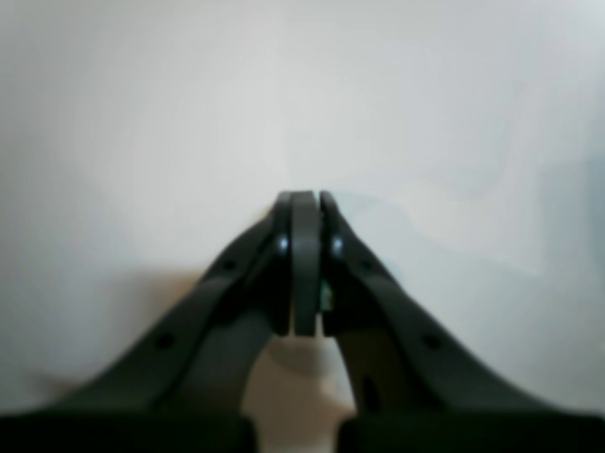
What is the true 3D distance from the spot at pixel 273,126 to the spot at pixel 137,82? (Unit: inches)
about 2.2 inches

the spot at pixel 394,121 or the spot at pixel 187,340 nearer to camera
the spot at pixel 187,340

How far is the spot at pixel 360,172 from where the picture was taken? (Unit: inches)
about 4.7 inches

How far do you reckon the spot at pixel 360,172 is from the spot at pixel 77,53? (Unit: inches)
about 4.7 inches

Camera-to-spot at pixel 77,53 range? (Unit: inches)
about 5.3 inches

How far into the scene is the spot at pixel 273,126, counting from the camera? (Unit: inches)
about 4.7 inches

What's the depth to the spot at pixel 137,82? (Unit: inches)
about 5.1 inches

